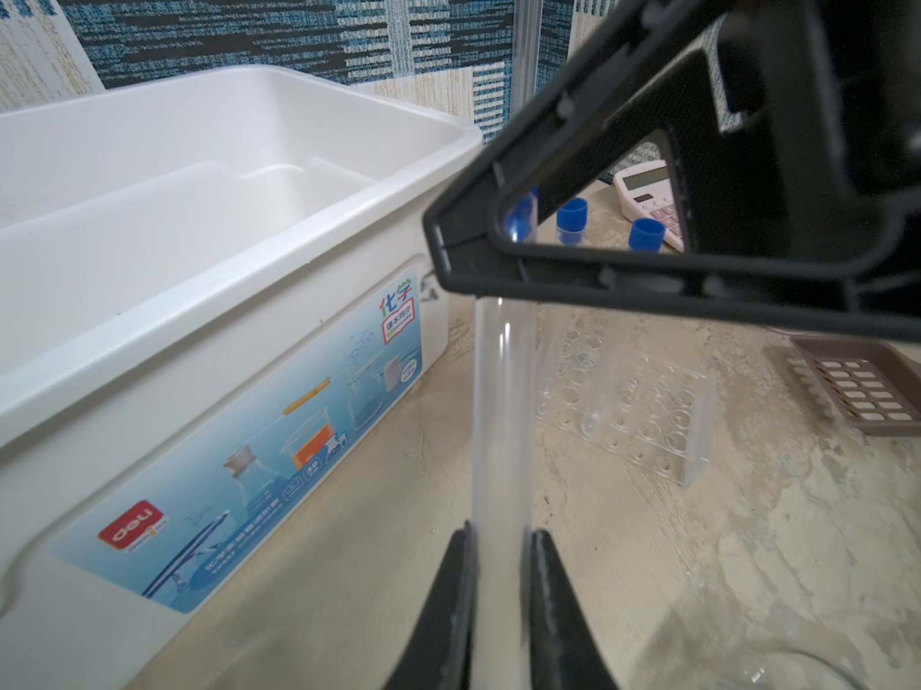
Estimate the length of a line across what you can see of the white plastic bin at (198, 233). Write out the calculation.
True span ≈ 32.7 cm
Edge pixels: (227, 68), (227, 577)
Apparent span = 577 − 68 = 509 px
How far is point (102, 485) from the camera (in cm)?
13.0
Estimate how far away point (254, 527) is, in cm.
20.9
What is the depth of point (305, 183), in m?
0.346
